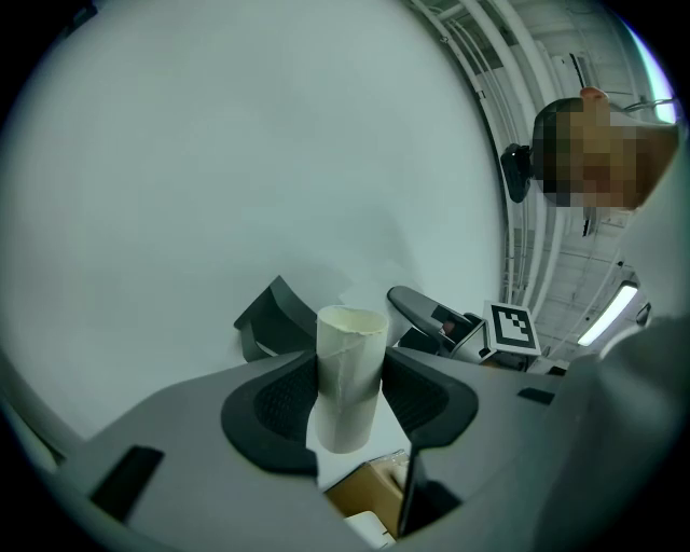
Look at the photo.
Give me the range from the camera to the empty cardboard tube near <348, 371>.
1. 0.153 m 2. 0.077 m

2

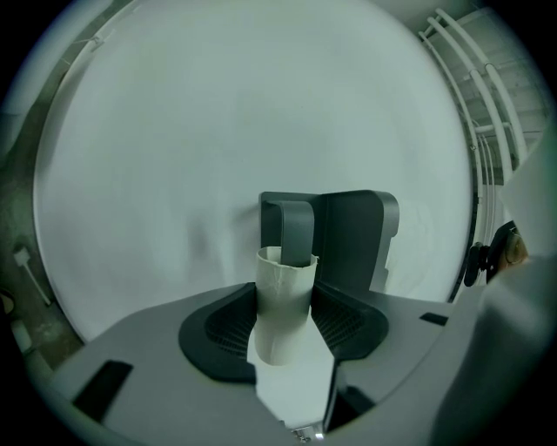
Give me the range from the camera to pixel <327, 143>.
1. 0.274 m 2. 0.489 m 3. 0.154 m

3

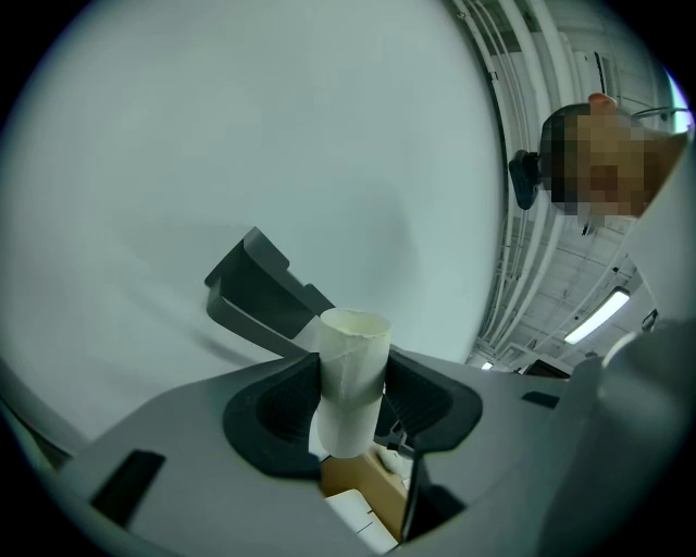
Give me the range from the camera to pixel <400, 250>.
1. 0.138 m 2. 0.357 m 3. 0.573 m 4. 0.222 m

2

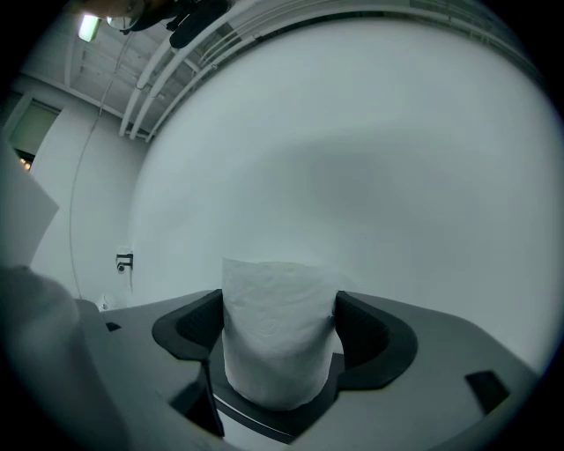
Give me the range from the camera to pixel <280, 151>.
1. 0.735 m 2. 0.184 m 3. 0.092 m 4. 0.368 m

2

